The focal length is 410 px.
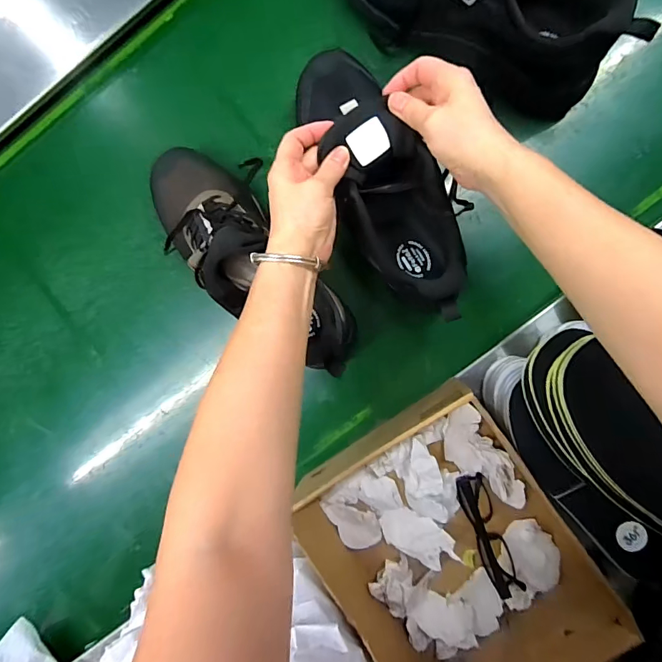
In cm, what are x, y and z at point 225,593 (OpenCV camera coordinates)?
(-5.4, 13.5, 22.2)

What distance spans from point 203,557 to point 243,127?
1.496 ft

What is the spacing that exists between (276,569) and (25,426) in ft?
1.608

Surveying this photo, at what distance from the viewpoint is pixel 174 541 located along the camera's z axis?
0.783 feet

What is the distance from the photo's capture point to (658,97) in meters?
0.444

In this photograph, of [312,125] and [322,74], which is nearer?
[312,125]

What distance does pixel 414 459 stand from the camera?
45.8 centimetres

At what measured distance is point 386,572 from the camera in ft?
1.523

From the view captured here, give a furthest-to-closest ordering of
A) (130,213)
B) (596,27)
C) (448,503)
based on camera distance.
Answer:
(130,213), (448,503), (596,27)

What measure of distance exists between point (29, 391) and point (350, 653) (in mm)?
494

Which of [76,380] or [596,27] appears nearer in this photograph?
[596,27]

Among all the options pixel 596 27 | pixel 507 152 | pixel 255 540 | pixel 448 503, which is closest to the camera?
pixel 255 540

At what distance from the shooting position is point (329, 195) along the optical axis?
34.0cm

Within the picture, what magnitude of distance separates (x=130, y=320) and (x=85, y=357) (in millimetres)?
73

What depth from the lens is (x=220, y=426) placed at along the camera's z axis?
0.856 ft

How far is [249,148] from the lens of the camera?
1.618 feet

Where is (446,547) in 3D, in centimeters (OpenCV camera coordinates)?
(12.7, 23.4, 45.8)

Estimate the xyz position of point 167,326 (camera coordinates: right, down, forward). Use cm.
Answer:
(-21.2, -0.7, 54.3)

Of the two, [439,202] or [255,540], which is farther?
[439,202]

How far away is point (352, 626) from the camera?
1.313 ft

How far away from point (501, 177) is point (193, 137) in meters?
0.377

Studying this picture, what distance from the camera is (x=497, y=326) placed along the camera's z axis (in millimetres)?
480

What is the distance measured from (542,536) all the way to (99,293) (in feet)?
1.989
